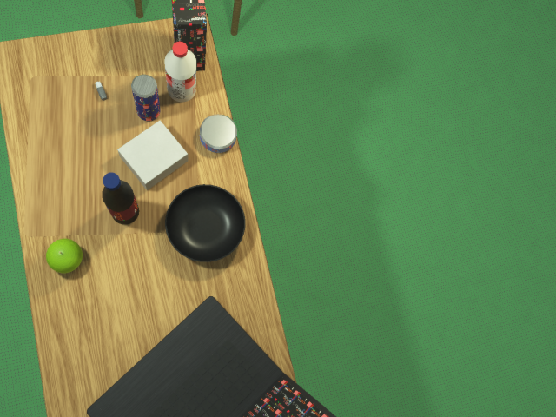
Looking at this photo, what's the depth of the box at (x=153, y=155)?
=> It's 1.27 m away.
Which is the more faraway one, the spot at (x=167, y=167) or the spot at (x=330, y=48)?
=> Farther: the spot at (x=330, y=48)
Based on this photo, what's the distance between the bottle at (x=181, y=72) and the box at (x=153, y=155)?
=> 0.19 m or so.
Tell me the distance from the viewpoint to the can at (x=218, y=133).
=> 1.32 m or so.
Give me the depth of the bottle at (x=181, y=72).
=> Looks like 1.23 m.
please estimate depth for the spot at (x=131, y=367)
=> Estimated at 1.19 m.
Pick the farther one: the spot at (x=128, y=216) or the spot at (x=162, y=29).
=> The spot at (x=162, y=29) is the more distant one.
How far into the scene is the bowl at (x=205, y=222), counting from the camera?
=> The bowl at (x=205, y=222) sits about 1.30 m away.
